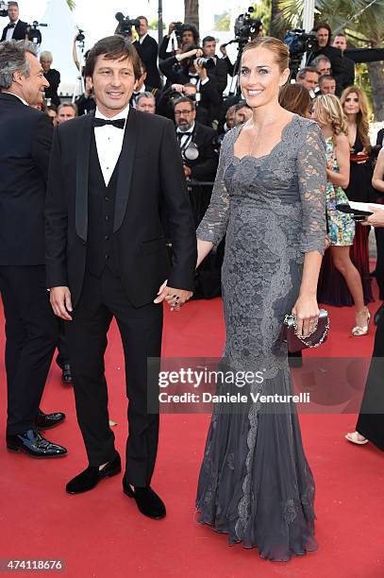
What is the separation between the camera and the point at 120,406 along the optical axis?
421cm

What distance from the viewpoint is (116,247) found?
280 centimetres

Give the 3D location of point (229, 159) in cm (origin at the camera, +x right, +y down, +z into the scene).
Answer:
(14, -49, 275)

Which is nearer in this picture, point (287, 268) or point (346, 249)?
point (287, 268)

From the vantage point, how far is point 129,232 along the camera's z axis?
279 centimetres

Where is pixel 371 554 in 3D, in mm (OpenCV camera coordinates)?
(683, 1012, 2801)

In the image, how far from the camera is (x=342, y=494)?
3.25m

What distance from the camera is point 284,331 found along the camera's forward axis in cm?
270

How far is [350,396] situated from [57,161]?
93.8 inches

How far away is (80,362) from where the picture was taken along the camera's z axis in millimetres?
3057

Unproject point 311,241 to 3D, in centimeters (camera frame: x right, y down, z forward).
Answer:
(42, -17, 258)

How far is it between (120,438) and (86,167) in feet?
5.21

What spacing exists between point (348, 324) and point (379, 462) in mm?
2380

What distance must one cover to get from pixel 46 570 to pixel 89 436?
68 cm

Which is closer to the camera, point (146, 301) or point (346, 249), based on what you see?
point (146, 301)

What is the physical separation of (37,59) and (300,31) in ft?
18.0

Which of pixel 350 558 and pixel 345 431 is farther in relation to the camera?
pixel 345 431

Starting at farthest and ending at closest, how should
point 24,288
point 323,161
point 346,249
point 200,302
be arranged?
1. point 200,302
2. point 346,249
3. point 24,288
4. point 323,161

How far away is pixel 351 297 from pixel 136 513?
385 centimetres

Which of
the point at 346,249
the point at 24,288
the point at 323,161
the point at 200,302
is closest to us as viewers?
the point at 323,161

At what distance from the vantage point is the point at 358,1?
16875mm

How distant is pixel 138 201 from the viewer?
9.16 ft

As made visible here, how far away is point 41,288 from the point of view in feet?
11.8
